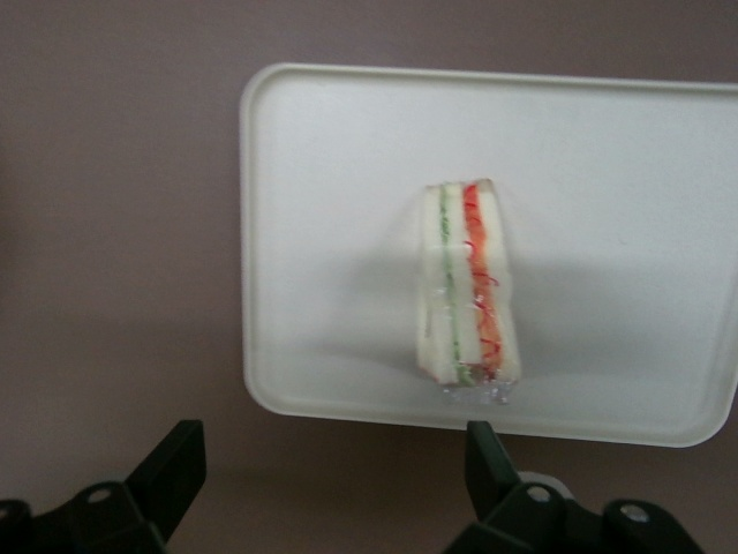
If you measured straight from the point at (683, 517) to the point at (645, 222) with a ruler, what would you get?
A: 54 cm B: 12 cm C: 25 cm
=> C
Calculate the distance from the cream tray at (336, 232) to the sandwich at (468, 289).
A: 5 cm B: 1 cm C: 3 cm D: 11 cm
=> D
Distance, the point at (682, 358) to the point at (717, 392)?
A: 8 cm B: 4 cm C: 16 cm
=> B
the depth at the sandwich at (468, 289)?
A: 62 cm B: 31 cm
=> B
Distance, the point at (496, 314) to the point at (409, 45)?
A: 19 cm B: 10 cm
=> A
What's the distance to the cream tray at (336, 232) from the camera position?
A: 12 cm B: 20 cm C: 34 cm
=> C
Camera-to-point at (717, 392) range?
A: 34 cm B: 8 cm C: 4 cm D: 17 cm
=> A
